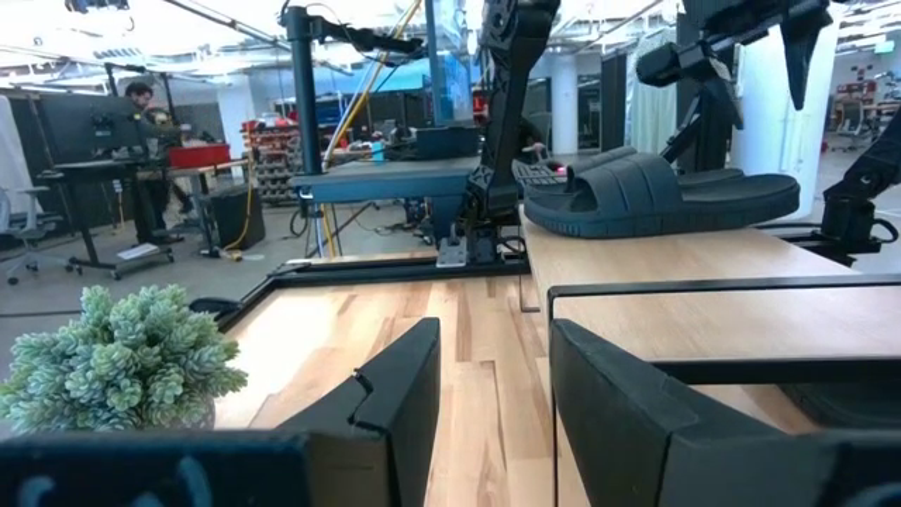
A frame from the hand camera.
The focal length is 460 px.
For alignment with the dark slide at (627, 202), what lateral step should the arm take? (Unit: centimeters) Use signs: + is right.
=> 14.2
How much farther forward along the gripper's pointing direction is the dark slide at (627, 202) than the fingertips? (Unit: centimeters)
=> 30.1
